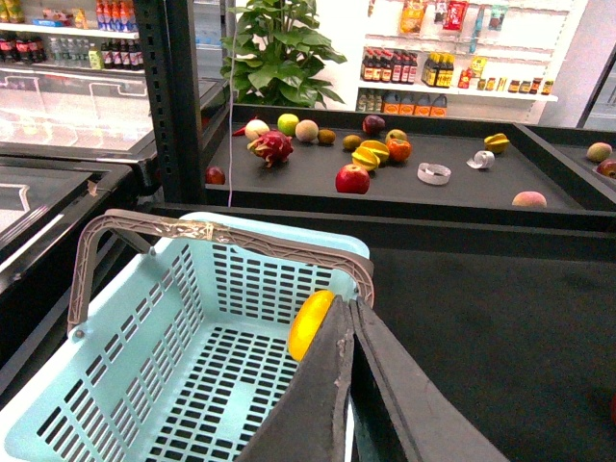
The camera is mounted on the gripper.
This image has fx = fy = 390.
How much more remote from the camera is the spot at pixel <183, 150> than the spot at pixel <475, 352>? (Unit: centimetres) Digits only. 16.8
Am I right that the spot at pixel <487, 360> is closer to the camera than the spot at pixel <429, 281>, or not? Return a boolean. True
I'm trying to tell which is farther from the camera, the spot at pixel <334, 141> or the spot at pixel <498, 368>. spot at pixel <334, 141>
Say the depth of the spot at pixel <543, 365>. (Unit: centimetres) Digits only. 63.3
distance from the spot at pixel <475, 352> to the spot at pixel <543, 365>? (Unit: centimetres) Digits only. 11.0
